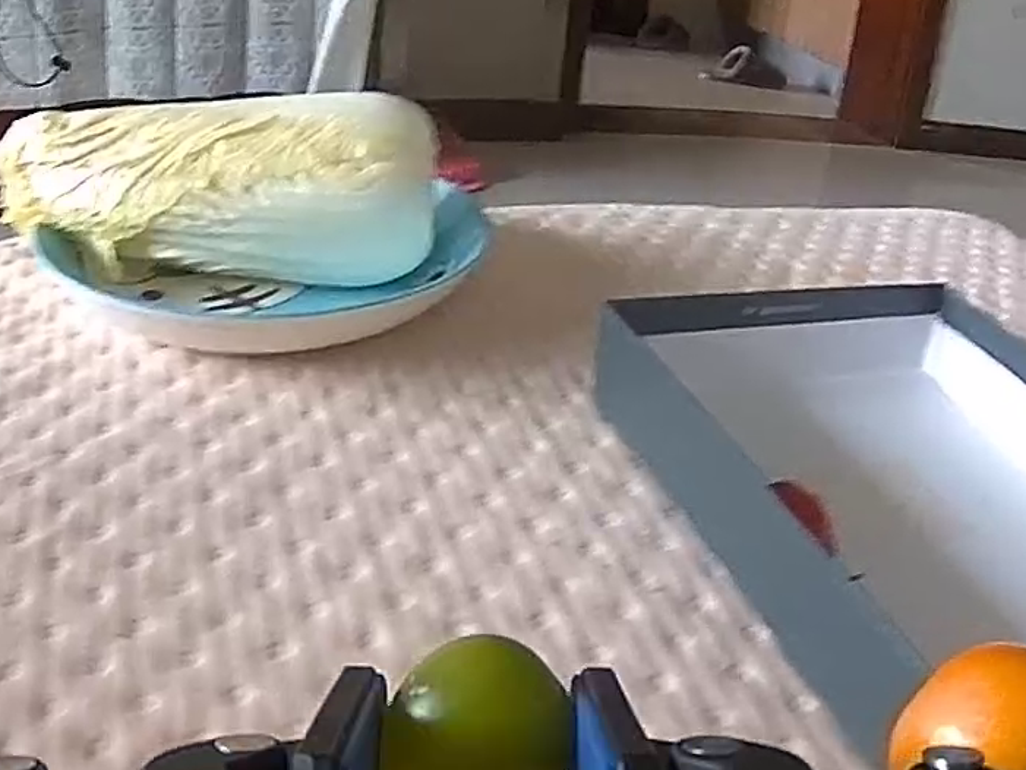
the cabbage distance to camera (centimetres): 43.4
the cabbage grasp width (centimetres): 7.2
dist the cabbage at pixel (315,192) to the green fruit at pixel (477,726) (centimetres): 33.0
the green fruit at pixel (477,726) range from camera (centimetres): 14.2
